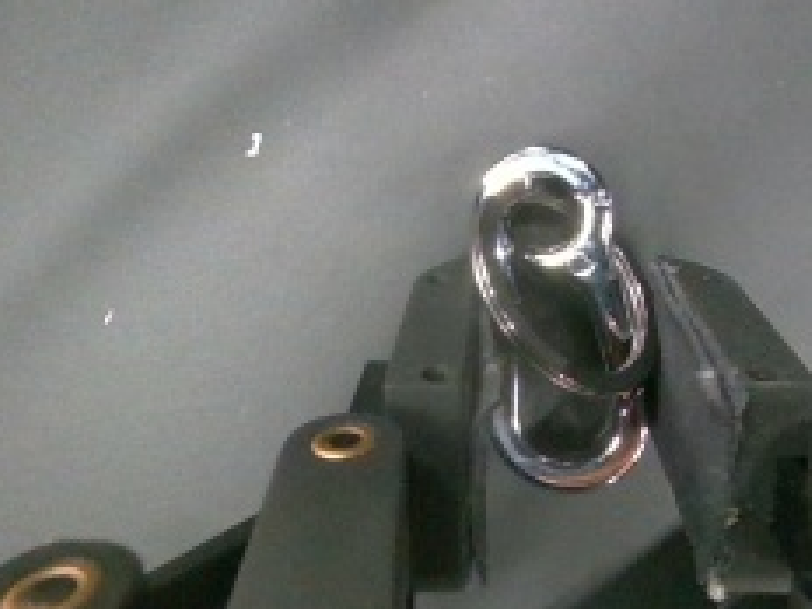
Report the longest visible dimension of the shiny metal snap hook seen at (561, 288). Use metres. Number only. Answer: 0.045
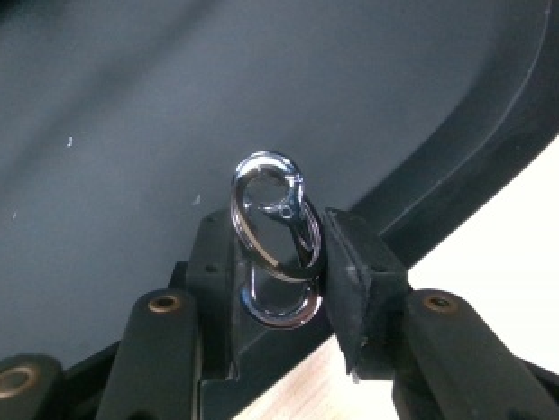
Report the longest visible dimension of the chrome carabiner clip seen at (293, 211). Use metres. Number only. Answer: 0.042
